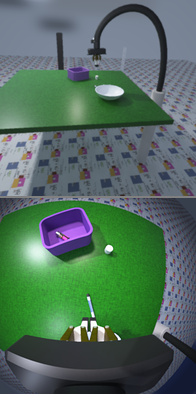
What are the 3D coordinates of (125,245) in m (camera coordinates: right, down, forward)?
(0.110, -0.197, 0.302)

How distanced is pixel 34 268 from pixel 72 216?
24.3 cm

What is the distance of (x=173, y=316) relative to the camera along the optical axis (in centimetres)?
124.7

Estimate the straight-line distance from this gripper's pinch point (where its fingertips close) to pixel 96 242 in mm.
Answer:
278

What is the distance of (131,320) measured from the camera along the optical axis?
1.125ft

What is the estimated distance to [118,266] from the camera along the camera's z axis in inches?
12.14

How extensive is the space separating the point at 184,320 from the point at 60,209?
2.670 m

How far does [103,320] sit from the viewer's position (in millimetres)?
324

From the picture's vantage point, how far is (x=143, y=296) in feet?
1.109

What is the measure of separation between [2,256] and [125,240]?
575mm

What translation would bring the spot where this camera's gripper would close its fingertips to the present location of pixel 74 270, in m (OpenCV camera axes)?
(-0.065, -0.133, 0.140)

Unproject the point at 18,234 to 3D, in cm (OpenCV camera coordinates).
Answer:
(-36.0, -29.0, 22.3)

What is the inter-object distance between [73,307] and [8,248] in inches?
16.99

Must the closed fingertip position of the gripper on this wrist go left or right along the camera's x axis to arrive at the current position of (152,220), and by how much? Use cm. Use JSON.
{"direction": "right", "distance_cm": 100.8}

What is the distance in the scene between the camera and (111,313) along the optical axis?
0.326m

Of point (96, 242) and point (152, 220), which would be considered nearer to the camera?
point (96, 242)

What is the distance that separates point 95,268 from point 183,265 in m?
2.081

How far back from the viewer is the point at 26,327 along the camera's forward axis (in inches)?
11.15

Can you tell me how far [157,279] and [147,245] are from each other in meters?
0.157

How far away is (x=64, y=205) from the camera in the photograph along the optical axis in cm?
23.9

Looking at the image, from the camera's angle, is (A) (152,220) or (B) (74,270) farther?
(A) (152,220)

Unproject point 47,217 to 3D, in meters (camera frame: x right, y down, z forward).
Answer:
(-0.160, -0.265, 0.182)

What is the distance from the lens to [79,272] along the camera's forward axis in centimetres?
29.2
